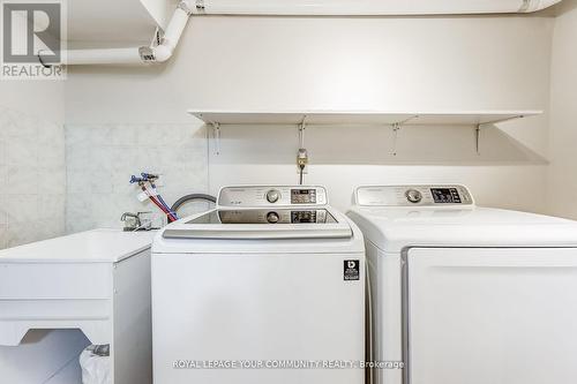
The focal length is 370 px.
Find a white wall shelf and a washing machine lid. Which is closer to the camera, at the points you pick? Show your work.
White wall shelf: at (361, 119), depth ≈ 166.8 cm
Washing machine lid: at (262, 225), depth ≈ 114.5 cm
Compare the depths: 114.5 < 166.8
Closer: washing machine lid
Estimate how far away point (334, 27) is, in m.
1.776
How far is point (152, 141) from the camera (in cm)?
177.1
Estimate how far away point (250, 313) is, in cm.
105.1
